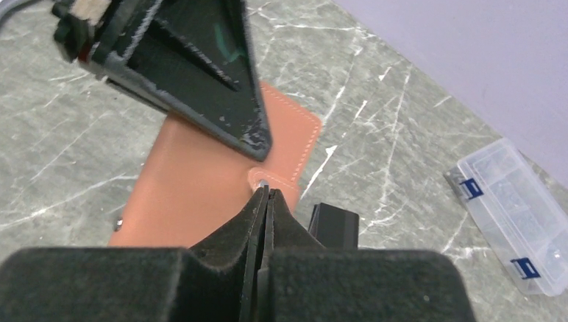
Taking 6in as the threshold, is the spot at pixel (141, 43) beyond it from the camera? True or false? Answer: False
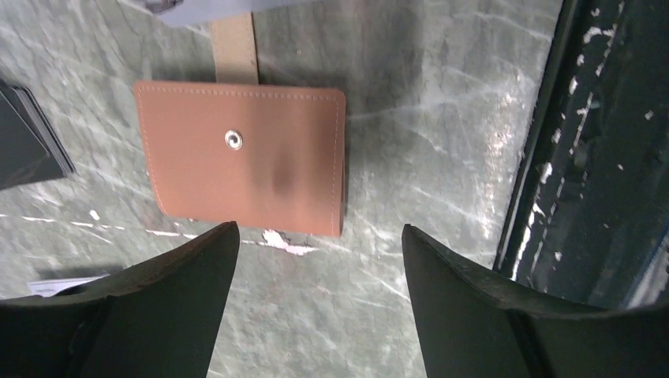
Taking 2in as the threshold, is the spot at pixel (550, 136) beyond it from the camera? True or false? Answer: True
